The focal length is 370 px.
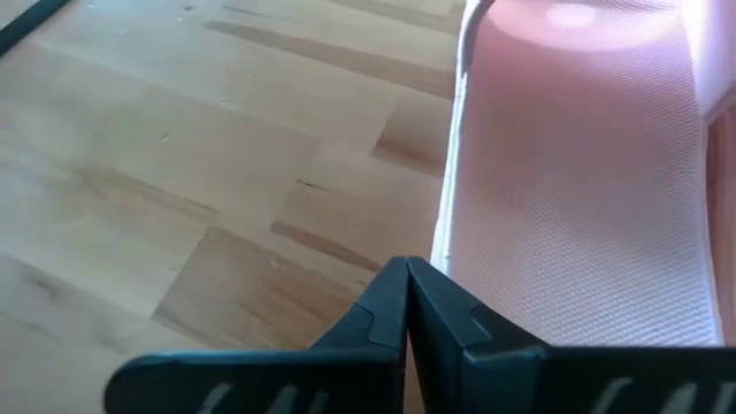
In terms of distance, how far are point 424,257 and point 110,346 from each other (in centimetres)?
11.2

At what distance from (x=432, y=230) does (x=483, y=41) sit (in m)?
0.105

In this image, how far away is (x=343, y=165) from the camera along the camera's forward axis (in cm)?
15.9

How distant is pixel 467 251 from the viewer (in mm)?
138

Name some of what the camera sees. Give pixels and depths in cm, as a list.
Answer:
- pink slide (587, 185): 14.9 cm

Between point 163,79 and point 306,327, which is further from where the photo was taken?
point 163,79

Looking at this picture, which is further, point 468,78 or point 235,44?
point 235,44

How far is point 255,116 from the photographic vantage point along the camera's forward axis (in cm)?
17.2

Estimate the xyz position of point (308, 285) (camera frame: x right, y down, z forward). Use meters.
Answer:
(-0.024, 0.028, 0.134)

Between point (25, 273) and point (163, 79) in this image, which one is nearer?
point (25, 273)

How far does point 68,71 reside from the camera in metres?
0.185

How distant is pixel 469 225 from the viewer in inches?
5.63

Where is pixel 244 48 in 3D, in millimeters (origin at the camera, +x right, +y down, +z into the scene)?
(-69, -84, 194)

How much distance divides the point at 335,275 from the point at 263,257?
0.091 feet

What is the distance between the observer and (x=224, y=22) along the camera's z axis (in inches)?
8.05

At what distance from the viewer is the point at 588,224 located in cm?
14.2

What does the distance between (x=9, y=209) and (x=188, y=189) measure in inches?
2.72

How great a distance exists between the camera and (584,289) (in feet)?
0.428
